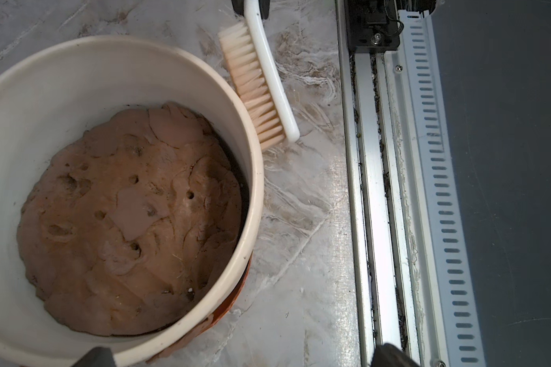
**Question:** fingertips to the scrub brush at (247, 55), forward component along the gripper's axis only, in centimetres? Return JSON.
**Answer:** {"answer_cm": 14.5}

